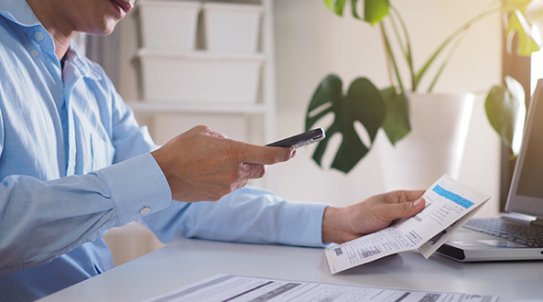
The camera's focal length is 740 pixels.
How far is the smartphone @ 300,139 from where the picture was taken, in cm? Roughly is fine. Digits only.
88
